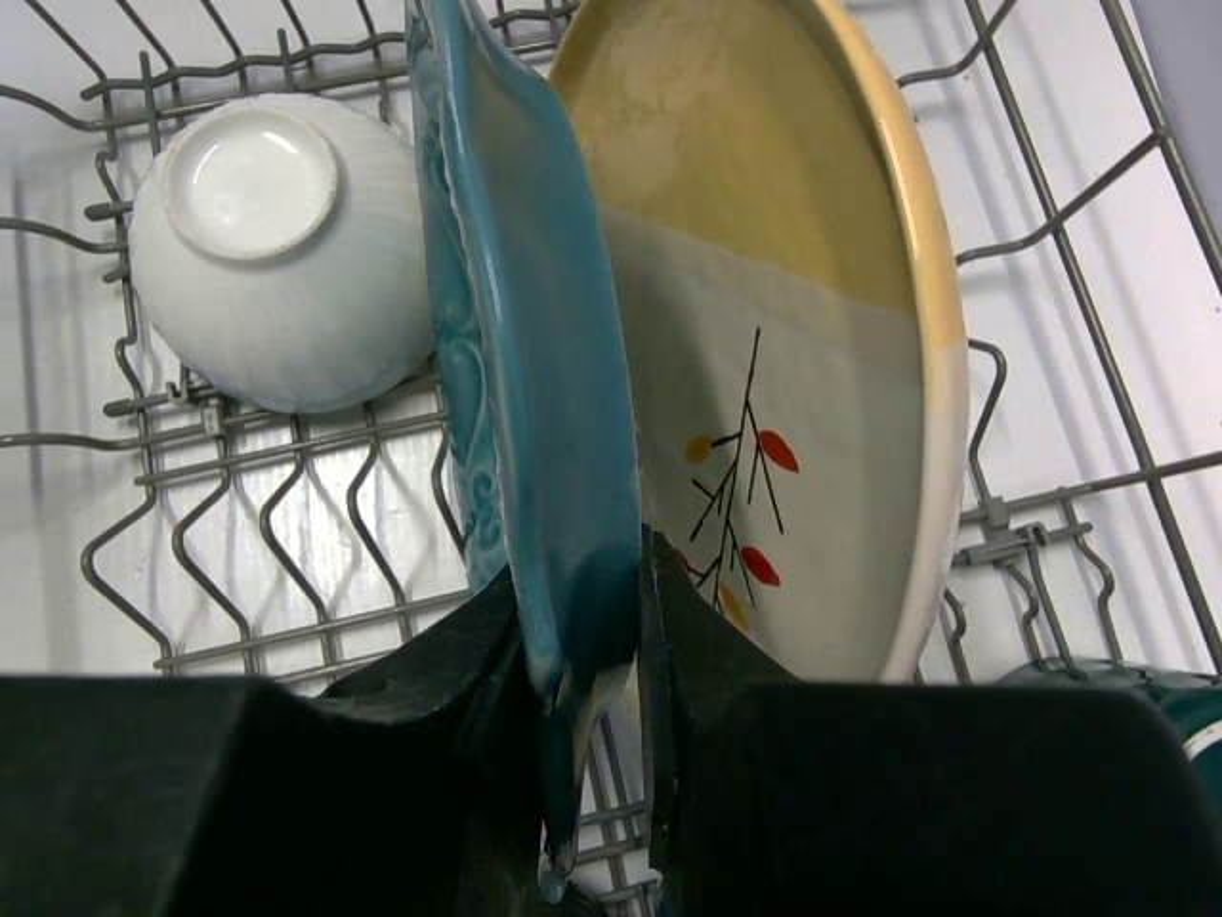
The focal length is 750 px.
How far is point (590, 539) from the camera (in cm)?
11.2
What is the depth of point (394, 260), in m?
0.252
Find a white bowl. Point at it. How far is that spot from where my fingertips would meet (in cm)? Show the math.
Where the fingertips would meet: at (599, 548), depth ≈ 14.9 cm
White bowl: at (277, 234), depth ≈ 23.3 cm
Ahead = object depth - fingertip depth = 23.3 - 14.9 = 8.4 cm
Right of the fingertips ≈ -10.4 cm
Down from the fingertips ≈ -8.8 cm
Straight-line distance = √(ahead² + right² + down²) = √(8.4² + (-10.4)² + (-8.8)²) = 16.0 cm
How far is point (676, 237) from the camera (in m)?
0.179
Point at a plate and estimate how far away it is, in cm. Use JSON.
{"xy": [774, 220], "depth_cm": 14.3}
